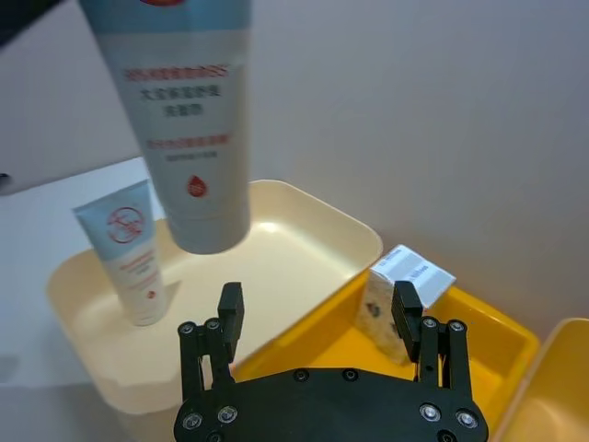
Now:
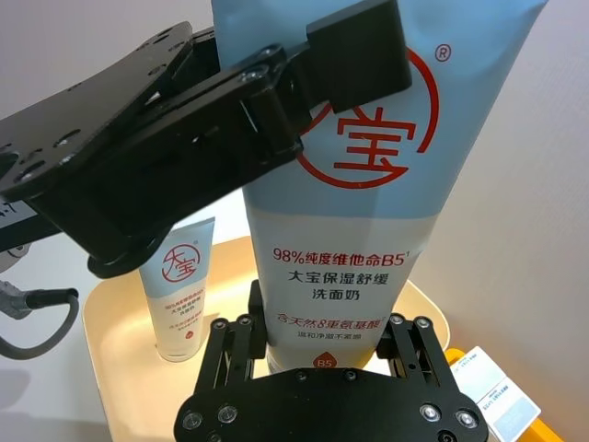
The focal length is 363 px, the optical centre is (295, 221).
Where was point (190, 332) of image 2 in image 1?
[152, 292]
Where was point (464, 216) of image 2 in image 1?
[367, 138]
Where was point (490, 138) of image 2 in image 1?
[368, 64]
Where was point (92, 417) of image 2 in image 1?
[78, 379]
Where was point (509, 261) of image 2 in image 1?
[409, 164]
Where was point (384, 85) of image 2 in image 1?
out of view
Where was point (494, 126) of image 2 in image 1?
[368, 53]
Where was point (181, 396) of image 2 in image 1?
[156, 350]
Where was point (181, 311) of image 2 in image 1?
[137, 271]
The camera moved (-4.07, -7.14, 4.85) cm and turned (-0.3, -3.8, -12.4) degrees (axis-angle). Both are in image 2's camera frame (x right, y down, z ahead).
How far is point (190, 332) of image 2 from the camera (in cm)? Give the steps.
Match in image 1: (152, 292)
Lens distortion: small
With the camera's turn undone = (152, 292) rotated by (0.3, 3.8, 12.4) degrees = (168, 259)
Disparity in y = 259 - 332 = -73 px
Pixels from centre = 259 - 221 = 38 px
Depth = (focal length * move down - pixels from centre * move ahead) / disparity = (363 * (-7.14) - 38 * 4.85) / (-73) = (-2591.82 - 184.3) / (-73) = -2776.12 / (-73) = 38.0 cm
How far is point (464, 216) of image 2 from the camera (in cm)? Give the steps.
Match in image 1: (367, 138)
Lens distortion: small
With the camera's turn undone = (367, 138) rotated by (0.3, 3.8, 12.4) degrees = (409, 155)
Disparity in y = 155 - 216 = -61 px
Pixels from centre = 155 - 221 = -66 px
Depth = (focal length * move down - pixels from centre * move ahead) / disparity = (363 * (-7.14) - (-66) * 4.85) / (-61) = (-2591.82 - (-320.1)) / (-61) = -2271.72 / (-61) = 37.2 cm
